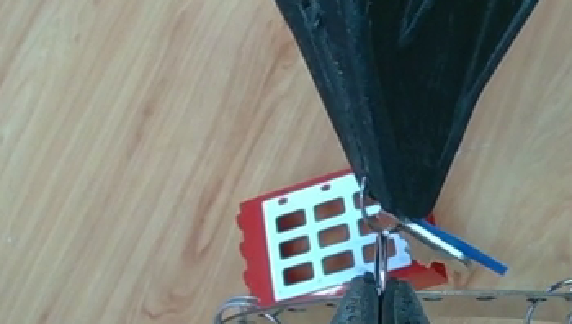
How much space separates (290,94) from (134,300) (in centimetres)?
15.4

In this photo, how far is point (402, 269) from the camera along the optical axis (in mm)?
330

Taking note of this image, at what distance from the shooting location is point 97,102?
505 millimetres

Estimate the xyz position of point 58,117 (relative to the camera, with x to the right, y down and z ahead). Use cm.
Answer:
(-15.5, -3.0, 51.8)

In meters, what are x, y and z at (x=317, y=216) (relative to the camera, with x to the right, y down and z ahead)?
(0.017, 0.028, 0.359)

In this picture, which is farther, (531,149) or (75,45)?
(75,45)

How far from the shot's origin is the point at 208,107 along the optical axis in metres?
0.460

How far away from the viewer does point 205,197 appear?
43.8cm

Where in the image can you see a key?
[455,244]

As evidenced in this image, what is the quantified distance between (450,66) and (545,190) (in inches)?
9.20

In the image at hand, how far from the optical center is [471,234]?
35.3 cm

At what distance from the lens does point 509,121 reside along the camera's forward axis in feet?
1.196

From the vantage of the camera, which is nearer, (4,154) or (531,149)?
(531,149)

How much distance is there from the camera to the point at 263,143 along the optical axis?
432mm

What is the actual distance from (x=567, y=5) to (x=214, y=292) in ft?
0.833

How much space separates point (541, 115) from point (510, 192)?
0.044 m

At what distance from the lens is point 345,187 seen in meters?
0.357

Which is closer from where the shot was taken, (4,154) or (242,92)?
(242,92)
